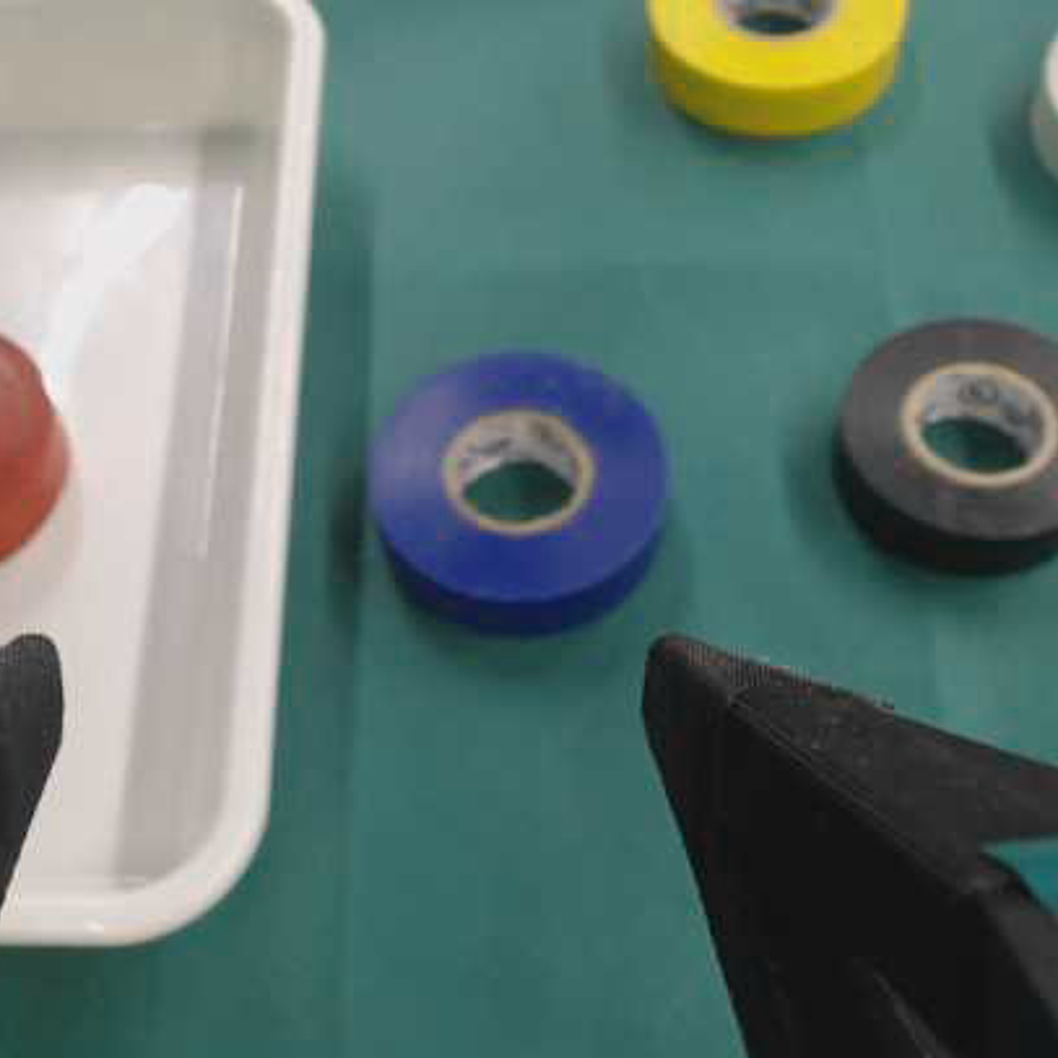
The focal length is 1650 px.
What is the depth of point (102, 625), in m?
0.423
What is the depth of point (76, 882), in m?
0.389
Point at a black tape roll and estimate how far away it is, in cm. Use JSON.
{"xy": [952, 518], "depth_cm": 39.5}
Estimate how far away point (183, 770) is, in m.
0.400
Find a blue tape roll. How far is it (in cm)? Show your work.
Pixel: (547, 573)
Opposite edges: (373, 493), (666, 493)
Span in pixels = 666 − 373 = 293 px
Physical span ≈ 7.2 cm
Depth = focal length × physical span / span in pixels = 1650 × 7.2 / 293 = 40.5 cm
